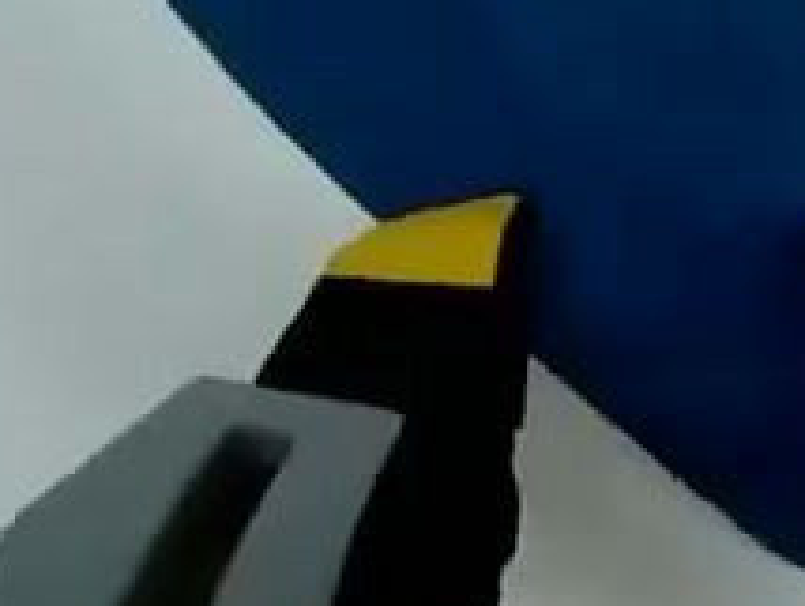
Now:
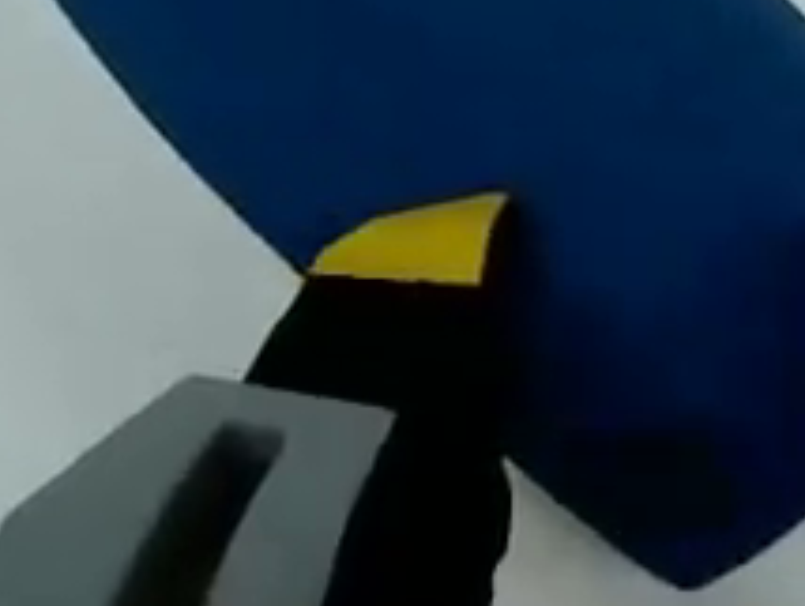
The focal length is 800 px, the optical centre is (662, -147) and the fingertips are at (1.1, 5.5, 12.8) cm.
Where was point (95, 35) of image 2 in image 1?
[192, 15]
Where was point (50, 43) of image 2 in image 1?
[140, 23]
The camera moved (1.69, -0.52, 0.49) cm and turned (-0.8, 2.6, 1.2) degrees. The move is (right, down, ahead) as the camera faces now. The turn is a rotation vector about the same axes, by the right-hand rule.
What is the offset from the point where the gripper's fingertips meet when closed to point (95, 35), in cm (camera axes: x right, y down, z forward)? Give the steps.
Match in image 1: (192, 15)
Lens distortion: too large to triangulate
Depth: about 13.3 cm
Right of the camera: about -11.8 cm
Down from the camera: about 3.8 cm
From the fingertips = (right, down, depth) - fingertips = (-11.8, 3.8, 13.3) - (1.1, 5.5, 12.8) = (-12.9, -1.7, 0.5) cm
Between the fingers? no
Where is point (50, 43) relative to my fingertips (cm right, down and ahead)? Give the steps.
Match in image 1: (140, 23)
Lens distortion: too large to triangulate
Depth: about 13.3 cm
Right of the camera: about -13.4 cm
Down from the camera: about 4.1 cm
From the fingertips = (right, down, depth) - fingertips = (-13.4, 4.1, 13.3) - (1.1, 5.5, 12.8) = (-14.5, -1.4, 0.5) cm
Between the fingers? no
